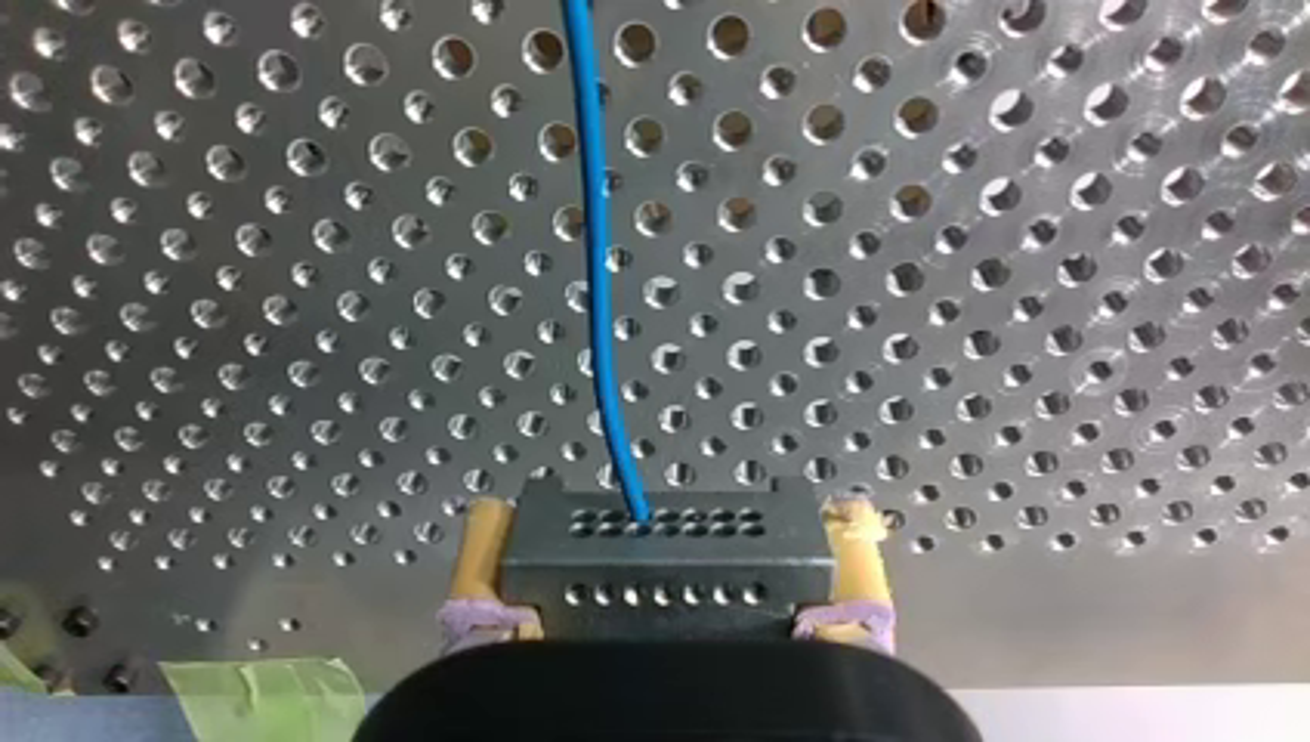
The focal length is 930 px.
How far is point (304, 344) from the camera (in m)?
0.250
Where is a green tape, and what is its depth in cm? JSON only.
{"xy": [276, 700], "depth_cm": 33.9}
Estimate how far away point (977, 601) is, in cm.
29.2
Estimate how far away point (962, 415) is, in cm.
25.3
